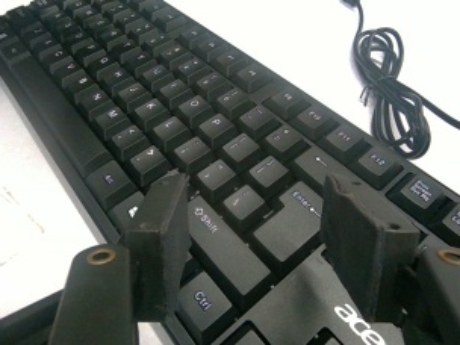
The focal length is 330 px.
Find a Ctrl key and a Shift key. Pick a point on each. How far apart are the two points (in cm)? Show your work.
Ctrl key: pixel (206, 312), depth ≈ 11.7 cm
Shift key: pixel (241, 274), depth ≈ 12.4 cm
Difference across the image ≈ 1.7 cm
Depth difference = 12.4 - 11.7 = 0.7 cm
Straight-line distance = sqrt(difference across the image^2 + depth difference^2) = sqrt(1.7^2 + 0.7^2) = 1.8 cm
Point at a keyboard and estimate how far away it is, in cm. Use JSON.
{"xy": [150, 103], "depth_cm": 17.9}
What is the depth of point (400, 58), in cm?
21.3
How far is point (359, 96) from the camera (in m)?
0.211
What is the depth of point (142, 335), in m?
0.130
